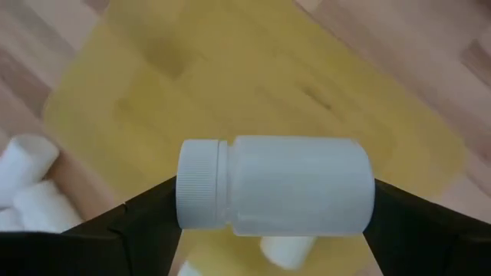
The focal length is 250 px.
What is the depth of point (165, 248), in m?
0.081
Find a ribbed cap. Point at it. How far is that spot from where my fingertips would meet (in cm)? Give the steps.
Where the fingertips would meet: at (270, 181), depth ≈ 10.9 cm
Ribbed cap: at (198, 157), depth ≈ 9.0 cm
Forward = object depth - fingertip depth = 9.0 - 10.9 = -1.9 cm
Right of the fingertips ≈ -2.8 cm
Down from the fingertips ≈ -1.2 cm
Distance = √(forward² + right² + down²) = √((-1.9)² + (-2.8)² + (-1.2)²) = 3.6 cm
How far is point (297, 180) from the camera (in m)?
0.087
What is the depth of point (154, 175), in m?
0.256
